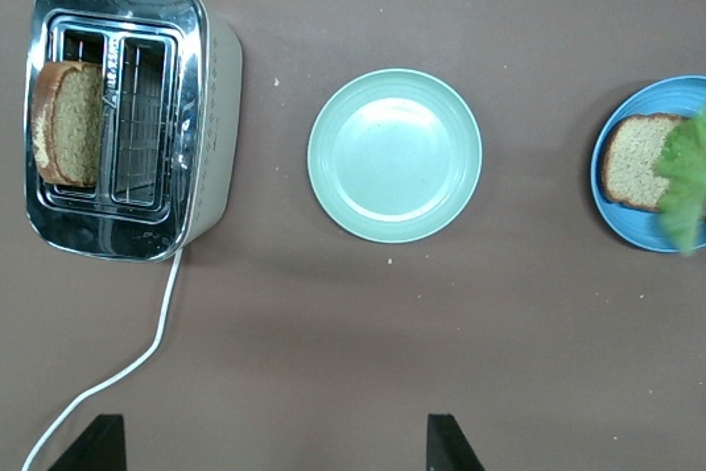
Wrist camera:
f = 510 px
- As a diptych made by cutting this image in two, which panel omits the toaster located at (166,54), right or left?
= right
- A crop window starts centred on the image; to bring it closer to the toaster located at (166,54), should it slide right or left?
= left
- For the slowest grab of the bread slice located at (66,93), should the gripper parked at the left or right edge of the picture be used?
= right
